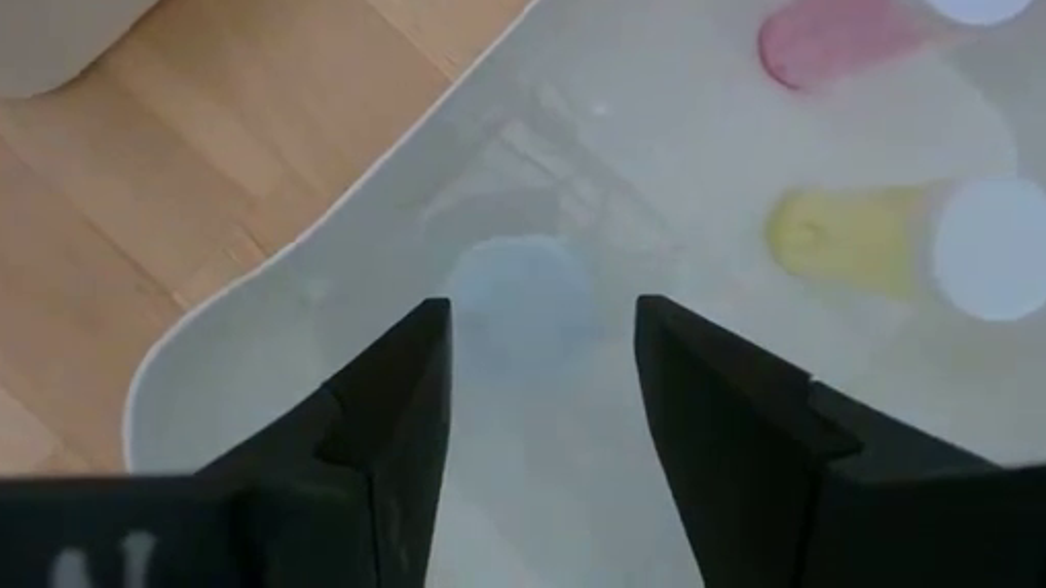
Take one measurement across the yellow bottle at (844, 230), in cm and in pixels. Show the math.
Physical size ~ 2.2 cm
Endpoints: (844, 192), (844, 282)
Size in the image = 282 - 192 = 90 px
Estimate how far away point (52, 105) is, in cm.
18.0
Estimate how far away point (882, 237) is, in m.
0.130
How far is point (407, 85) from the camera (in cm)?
18.1
